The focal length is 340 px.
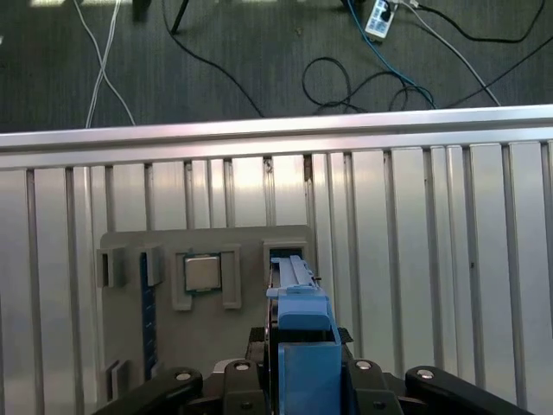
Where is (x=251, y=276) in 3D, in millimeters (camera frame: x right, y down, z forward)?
(-22, 62, 329)

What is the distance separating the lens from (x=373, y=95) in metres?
1.193

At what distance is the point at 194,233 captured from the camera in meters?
0.334

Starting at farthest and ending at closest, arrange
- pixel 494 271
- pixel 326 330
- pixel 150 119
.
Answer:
pixel 150 119 > pixel 494 271 > pixel 326 330

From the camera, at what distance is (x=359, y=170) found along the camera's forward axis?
344 millimetres

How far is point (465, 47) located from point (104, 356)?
1408mm

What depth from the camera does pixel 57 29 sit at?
1.204 meters

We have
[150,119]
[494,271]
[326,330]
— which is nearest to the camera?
[326,330]

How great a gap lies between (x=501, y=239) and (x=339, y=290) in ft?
0.566

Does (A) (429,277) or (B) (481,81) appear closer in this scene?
(A) (429,277)

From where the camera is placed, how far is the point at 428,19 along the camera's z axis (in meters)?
1.197

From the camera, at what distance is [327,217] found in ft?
1.126

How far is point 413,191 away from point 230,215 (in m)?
0.185

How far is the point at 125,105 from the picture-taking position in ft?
3.917

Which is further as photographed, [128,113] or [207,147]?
[128,113]

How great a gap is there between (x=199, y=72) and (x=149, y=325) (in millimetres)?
1065

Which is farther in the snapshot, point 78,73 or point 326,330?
point 78,73

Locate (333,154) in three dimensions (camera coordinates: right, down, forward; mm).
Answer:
(59, -57, 344)

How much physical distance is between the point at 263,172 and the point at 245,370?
251 mm

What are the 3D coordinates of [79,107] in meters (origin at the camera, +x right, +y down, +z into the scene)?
(-0.686, -0.366, 1.198)

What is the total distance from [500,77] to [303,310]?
56.20 inches

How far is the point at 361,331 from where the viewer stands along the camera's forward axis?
33.9 cm

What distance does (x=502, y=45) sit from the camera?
1.203 m
